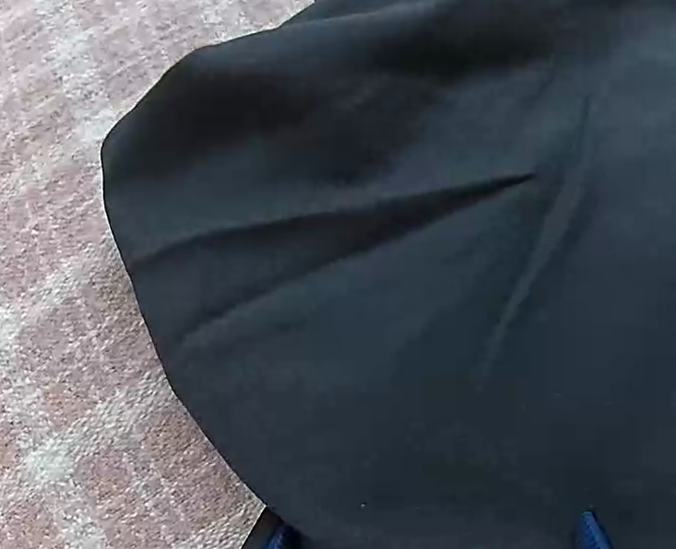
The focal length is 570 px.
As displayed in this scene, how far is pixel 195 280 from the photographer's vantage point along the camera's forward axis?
12.2 cm

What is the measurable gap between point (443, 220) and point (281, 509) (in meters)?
0.070

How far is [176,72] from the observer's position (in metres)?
0.126

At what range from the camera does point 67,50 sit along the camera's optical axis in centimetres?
16.2

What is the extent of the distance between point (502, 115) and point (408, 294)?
5.1cm

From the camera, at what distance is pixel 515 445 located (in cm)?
10.9

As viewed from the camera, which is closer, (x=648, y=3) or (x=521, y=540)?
(x=521, y=540)

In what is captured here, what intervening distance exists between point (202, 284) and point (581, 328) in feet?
0.271

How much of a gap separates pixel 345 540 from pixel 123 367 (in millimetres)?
67

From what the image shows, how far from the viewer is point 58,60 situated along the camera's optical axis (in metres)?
0.161

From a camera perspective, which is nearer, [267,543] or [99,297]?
[267,543]

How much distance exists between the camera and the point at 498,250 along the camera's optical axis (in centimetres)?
11.9

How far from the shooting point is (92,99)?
15.5 cm

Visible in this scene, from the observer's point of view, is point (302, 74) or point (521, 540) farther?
point (302, 74)

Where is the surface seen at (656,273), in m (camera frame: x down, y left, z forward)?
(-0.002, -0.072, 0.115)

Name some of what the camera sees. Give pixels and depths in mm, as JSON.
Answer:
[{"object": "dark grey folded cloth garment", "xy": [543, 260], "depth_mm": 118}]

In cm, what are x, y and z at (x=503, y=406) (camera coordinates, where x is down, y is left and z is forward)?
(2.7, -3.4, 11.1)

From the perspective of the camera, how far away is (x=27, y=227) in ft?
0.466
